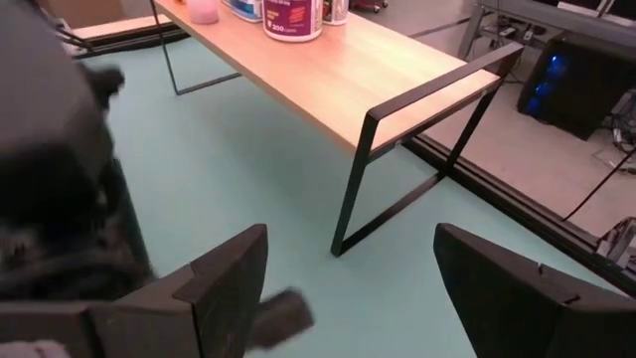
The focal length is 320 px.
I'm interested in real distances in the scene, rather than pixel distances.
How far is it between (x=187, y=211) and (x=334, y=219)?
0.542ft

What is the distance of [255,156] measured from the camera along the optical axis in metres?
0.427

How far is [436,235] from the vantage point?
105mm

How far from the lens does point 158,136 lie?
0.444 metres

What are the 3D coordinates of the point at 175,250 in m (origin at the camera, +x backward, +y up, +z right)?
(-0.322, -0.070, -0.146)

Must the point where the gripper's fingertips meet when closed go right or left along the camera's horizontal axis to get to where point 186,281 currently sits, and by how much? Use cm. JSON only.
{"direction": "left", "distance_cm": 3.8}

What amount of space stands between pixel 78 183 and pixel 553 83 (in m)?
2.763

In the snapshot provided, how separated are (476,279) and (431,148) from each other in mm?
380

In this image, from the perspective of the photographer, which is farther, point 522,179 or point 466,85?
point 522,179

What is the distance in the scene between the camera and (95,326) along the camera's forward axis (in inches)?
1.43

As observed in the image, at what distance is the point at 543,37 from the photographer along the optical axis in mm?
2376

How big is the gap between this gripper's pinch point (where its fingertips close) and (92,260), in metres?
0.113

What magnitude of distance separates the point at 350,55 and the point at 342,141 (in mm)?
140

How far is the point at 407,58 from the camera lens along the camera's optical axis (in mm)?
337

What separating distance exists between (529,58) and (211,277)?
3.177 meters

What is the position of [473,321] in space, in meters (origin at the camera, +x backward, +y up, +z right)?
(-0.083, -0.037, 0.040)

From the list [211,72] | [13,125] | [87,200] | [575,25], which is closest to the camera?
[13,125]

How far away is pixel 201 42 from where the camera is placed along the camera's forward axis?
35.7 centimetres

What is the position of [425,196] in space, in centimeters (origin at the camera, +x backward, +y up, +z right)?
(-39.7, -2.0, 13.2)

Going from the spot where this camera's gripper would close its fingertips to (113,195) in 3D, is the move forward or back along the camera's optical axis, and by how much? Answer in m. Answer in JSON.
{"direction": "forward", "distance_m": 0.050}

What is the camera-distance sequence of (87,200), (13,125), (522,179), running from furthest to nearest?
(522,179), (87,200), (13,125)

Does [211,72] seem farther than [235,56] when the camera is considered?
Yes

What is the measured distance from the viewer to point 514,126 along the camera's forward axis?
2.199m

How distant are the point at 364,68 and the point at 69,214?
266mm

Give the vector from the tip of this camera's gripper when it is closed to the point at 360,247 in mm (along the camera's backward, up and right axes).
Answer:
(-229, -52, 32)

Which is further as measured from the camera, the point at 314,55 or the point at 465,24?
the point at 465,24

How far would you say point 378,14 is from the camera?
10.335 feet
